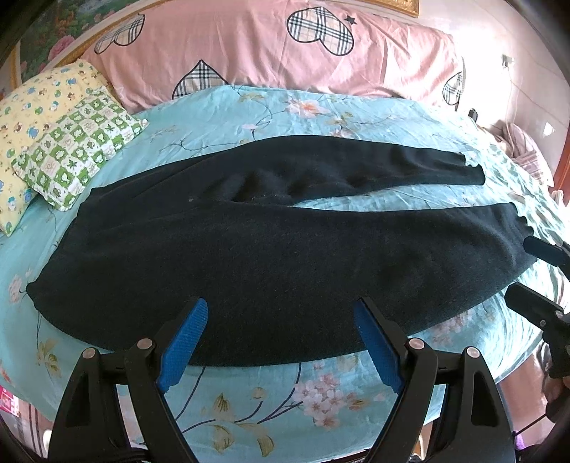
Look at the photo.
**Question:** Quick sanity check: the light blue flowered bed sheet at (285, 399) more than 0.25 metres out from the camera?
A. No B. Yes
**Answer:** A

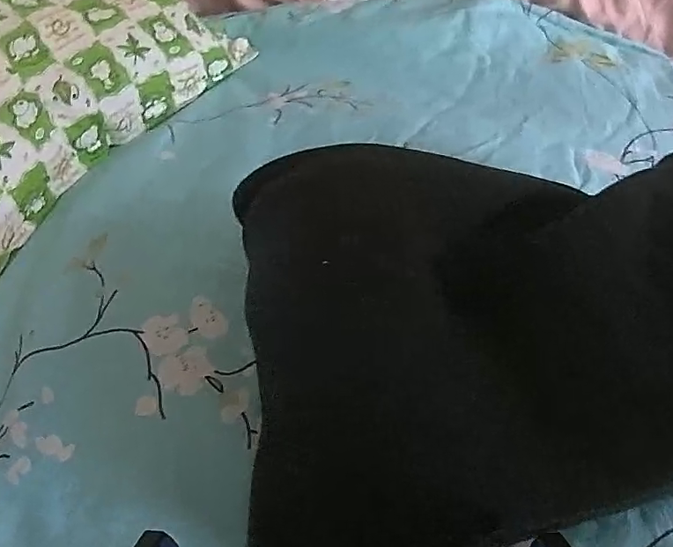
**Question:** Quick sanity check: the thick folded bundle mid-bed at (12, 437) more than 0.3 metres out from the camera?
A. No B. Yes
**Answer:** A

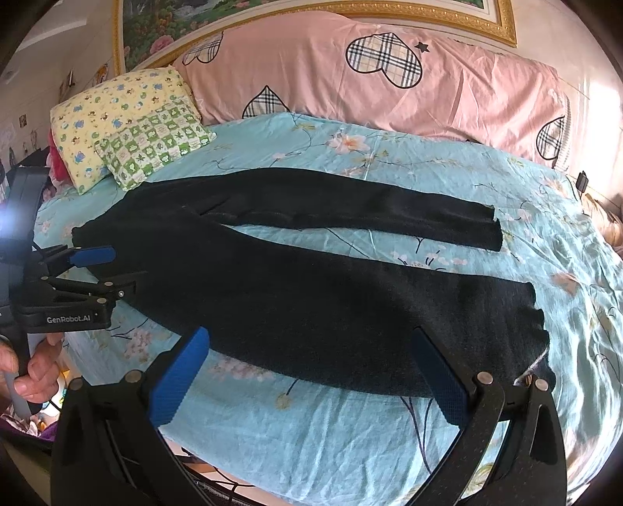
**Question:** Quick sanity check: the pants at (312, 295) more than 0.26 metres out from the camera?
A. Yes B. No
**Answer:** B

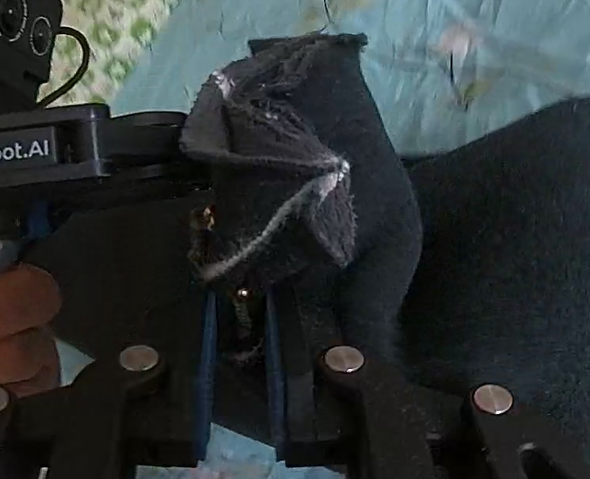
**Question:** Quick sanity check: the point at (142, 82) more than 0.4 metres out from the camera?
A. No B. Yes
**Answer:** B

